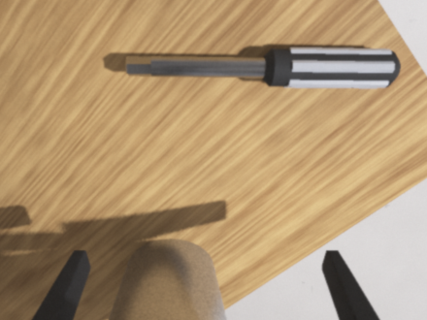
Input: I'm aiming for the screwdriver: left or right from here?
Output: right
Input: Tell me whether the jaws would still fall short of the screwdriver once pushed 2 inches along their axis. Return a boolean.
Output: false
